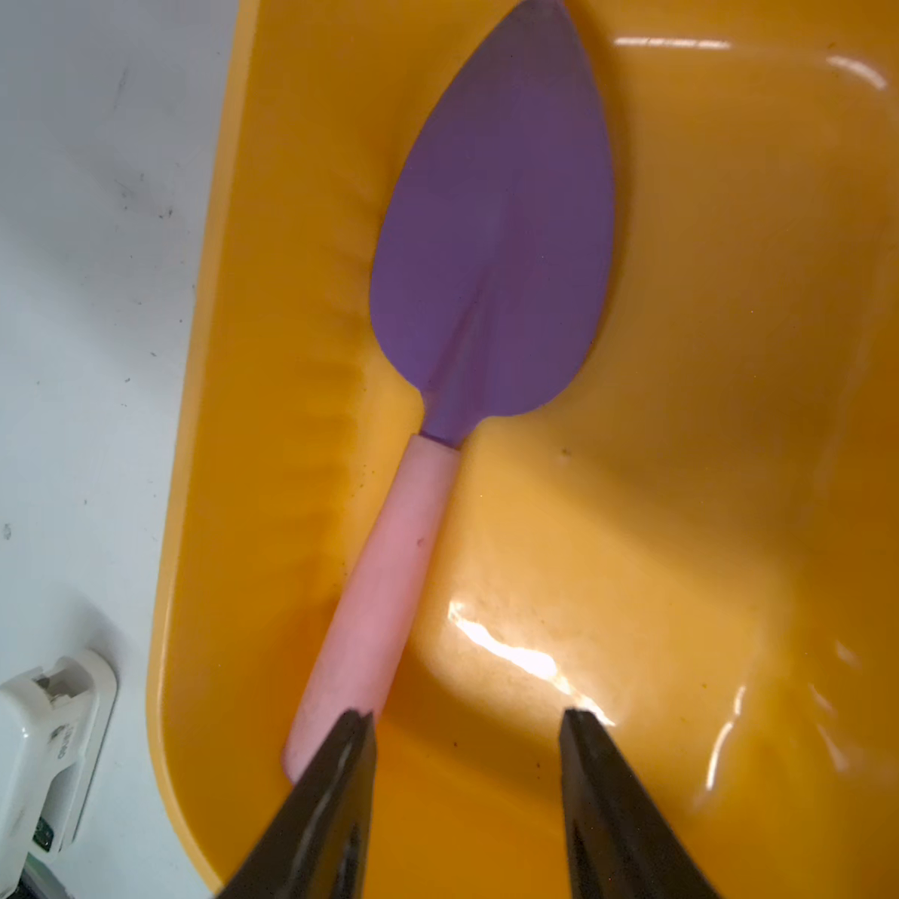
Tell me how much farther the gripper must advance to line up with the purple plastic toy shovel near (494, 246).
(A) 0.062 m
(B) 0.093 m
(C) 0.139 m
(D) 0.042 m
(B)
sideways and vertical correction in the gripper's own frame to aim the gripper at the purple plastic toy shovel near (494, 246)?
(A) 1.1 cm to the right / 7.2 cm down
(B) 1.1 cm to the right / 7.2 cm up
(B)
